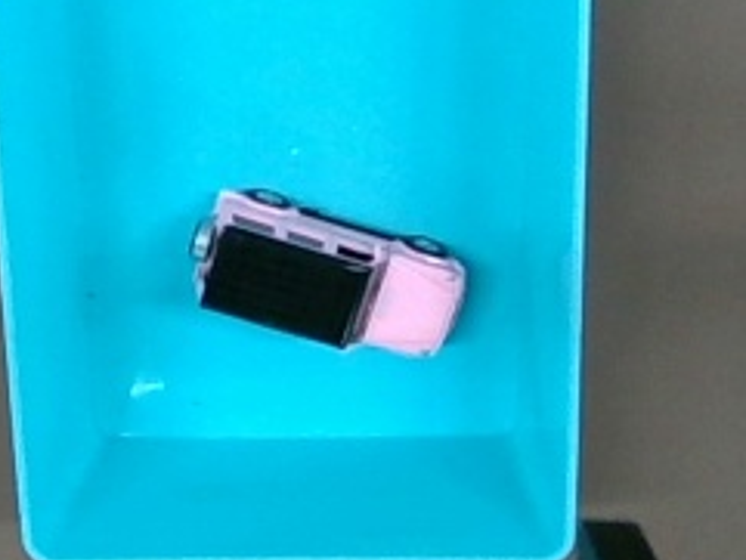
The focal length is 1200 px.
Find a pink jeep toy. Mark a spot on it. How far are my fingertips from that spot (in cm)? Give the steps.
Where the fingertips would meet: at (235, 546), depth ≈ 16.4 cm
Pink jeep toy: at (289, 267), depth ≈ 54.0 cm
Forward = object depth − fingertip depth = 54.0 − 16.4 = 37.6 cm
Right of the fingertips ≈ 0.0 cm
Down from the fingertips ≈ 1.1 cm
Total distance = √(forward² + right² + down²) = √(37.6² + 0.0² + 1.1²) = 37.6 cm
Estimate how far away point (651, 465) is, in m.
0.586
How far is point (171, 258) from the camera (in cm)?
57.5
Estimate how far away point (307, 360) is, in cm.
58.4
